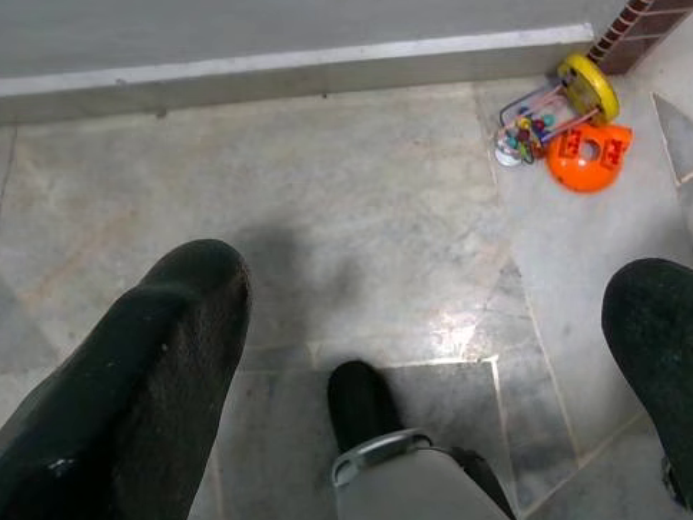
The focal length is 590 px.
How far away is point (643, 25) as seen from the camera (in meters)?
0.535

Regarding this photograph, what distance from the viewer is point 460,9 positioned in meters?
0.542

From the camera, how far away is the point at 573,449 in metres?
0.646

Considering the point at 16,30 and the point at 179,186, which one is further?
the point at 179,186

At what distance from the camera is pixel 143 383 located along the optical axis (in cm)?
6.5

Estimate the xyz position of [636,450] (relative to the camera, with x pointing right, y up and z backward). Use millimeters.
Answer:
(325, -214, -640)

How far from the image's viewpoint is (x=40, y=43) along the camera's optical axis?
558mm

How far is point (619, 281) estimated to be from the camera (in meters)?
0.096

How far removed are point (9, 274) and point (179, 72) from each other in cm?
31.3

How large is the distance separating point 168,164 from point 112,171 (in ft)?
0.219

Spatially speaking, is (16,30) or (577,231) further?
(577,231)

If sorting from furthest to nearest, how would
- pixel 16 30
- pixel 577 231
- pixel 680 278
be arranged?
pixel 577 231
pixel 16 30
pixel 680 278

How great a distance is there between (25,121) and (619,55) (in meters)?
0.690

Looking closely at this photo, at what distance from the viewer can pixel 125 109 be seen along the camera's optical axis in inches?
27.53

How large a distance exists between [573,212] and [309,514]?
1.490 ft

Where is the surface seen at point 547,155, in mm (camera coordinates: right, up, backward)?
(238, 123, -666)

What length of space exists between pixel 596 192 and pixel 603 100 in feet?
0.389

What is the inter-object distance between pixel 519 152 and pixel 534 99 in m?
0.070

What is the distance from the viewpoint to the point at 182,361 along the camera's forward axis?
2.90 inches

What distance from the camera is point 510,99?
68.0 centimetres

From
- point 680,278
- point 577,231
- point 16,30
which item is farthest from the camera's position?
point 577,231

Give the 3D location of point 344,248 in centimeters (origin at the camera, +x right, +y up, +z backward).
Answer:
(-0.1, 1.4, -68.7)

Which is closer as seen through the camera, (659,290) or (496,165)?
(659,290)
